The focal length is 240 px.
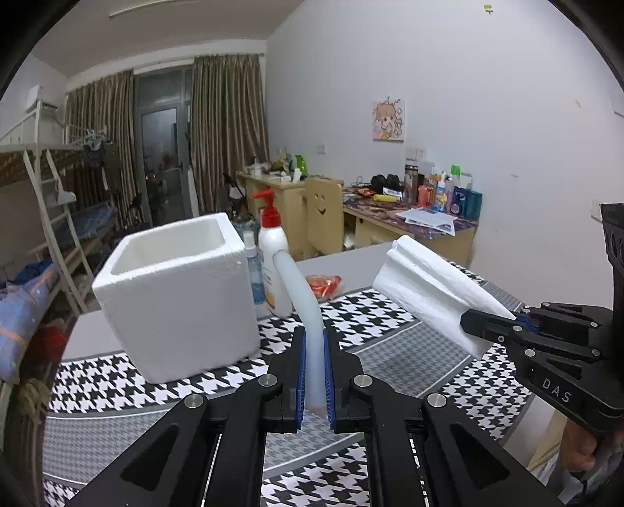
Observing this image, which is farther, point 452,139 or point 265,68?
point 265,68

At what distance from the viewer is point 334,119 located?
1.838m

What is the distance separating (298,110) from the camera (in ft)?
7.610

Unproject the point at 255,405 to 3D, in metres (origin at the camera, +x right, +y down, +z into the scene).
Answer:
(-0.019, 0.043, 0.067)

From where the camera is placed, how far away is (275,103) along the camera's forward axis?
2.780m

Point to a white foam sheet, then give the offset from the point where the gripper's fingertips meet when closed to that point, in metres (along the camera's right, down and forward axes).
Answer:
[300,289], offset (-0.008, -0.024, 0.011)

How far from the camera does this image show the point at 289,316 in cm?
39.4

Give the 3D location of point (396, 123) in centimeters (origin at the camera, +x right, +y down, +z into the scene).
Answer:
(53.9, -97.0, 129.1)

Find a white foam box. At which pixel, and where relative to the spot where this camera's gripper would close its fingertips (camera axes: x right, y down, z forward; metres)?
(175, 296), offset (-0.141, -0.009, 0.084)

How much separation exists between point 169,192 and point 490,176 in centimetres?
393.2

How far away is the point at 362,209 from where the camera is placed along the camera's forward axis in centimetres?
105.0

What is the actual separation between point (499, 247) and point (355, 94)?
60.12 inches

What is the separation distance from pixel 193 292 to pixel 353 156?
6.176 ft

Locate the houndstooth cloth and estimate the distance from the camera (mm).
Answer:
(389,312), 399 mm

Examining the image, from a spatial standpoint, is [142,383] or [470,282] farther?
[142,383]

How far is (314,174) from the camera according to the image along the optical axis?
7.852ft

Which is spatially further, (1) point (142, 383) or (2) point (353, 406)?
(1) point (142, 383)

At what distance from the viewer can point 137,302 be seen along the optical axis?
0.641 feet

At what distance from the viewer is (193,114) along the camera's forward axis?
104.41 inches

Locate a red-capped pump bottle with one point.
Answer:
(270, 250)

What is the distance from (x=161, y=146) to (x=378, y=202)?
3.454m
